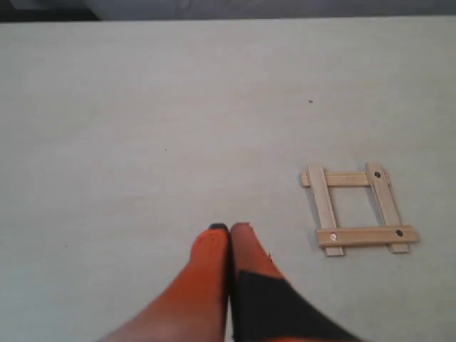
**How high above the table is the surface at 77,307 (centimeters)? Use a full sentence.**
Relative to the table, the height of the surface at 77,307 is 0.0 centimetres.

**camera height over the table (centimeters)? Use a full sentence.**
The lens's height over the table is 35.9 centimetres.

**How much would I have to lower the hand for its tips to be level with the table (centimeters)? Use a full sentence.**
The fingertips are 24.3 centimetres off the table.

